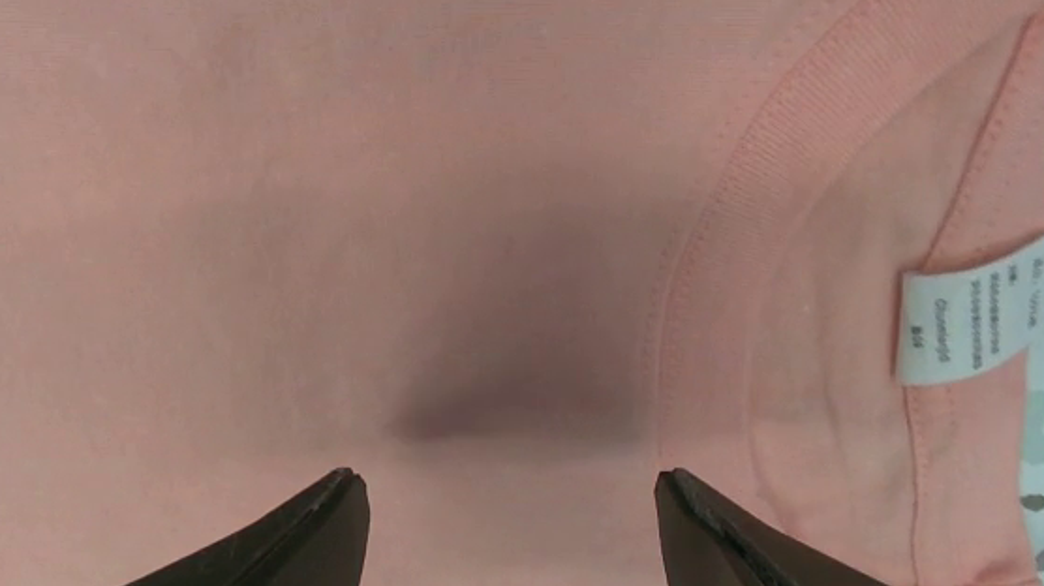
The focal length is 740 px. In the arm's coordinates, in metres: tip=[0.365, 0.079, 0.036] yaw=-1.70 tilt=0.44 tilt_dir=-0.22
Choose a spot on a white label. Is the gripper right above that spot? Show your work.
White label: at (966, 318)
Going straight down, the gripper lands at: (506, 428)
Error right in the image ≈ 0.101 m
Error up in the image ≈ 0.026 m
Image right, in the arm's axes = (cos(yaw), sin(yaw)) = (cos(-1.70), sin(-1.70)) = (-0.129, -0.992)
Image up, in the arm's axes = (-sin(yaw), cos(yaw)) = (0.992, -0.129)
Move = error right × image right + error up × image up = 0.101 × (-0.129, -0.992) + 0.026 × (0.992, -0.129) = (0.013, -0.104) m
Goal = tip + move = (0.365, 0.079) + (0.013, -0.104) = (0.378, -0.025) m
Length of the move = √(0.013² + (-0.104)²) = 0.105 m
Lined up (within 0.02 m)? 0.105 ≥ 0.02, so no
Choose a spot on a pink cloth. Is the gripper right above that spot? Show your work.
Pink cloth: at (507, 224)
Going straight down, the gripper lands at: (506, 428)
Error right in the image ≈ 0.000 m
Error up in the image ≈ 0.047 m
Image right, in the arm's axes = (cos(yaw), sin(yaw)) = (cos(-1.70), sin(-1.70)) = (-0.129, -0.992)
Image up, in the arm's axes = (-sin(yaw), cos(yaw)) = (0.992, -0.129)
Move = error right × image right + error up × image up = 0.000 × (-0.129, -0.992) + 0.047 × (0.992, -0.129) = (0.047, -0.006) m
Goal = tip + move = (0.365, 0.079) + (0.047, -0.006) = (0.412, 0.073) m
Length of the move = √(0.047² + (-0.006)²) = 0.047 m
Lined up (within 0.02 m)? 0.047 ≥ 0.02, so no
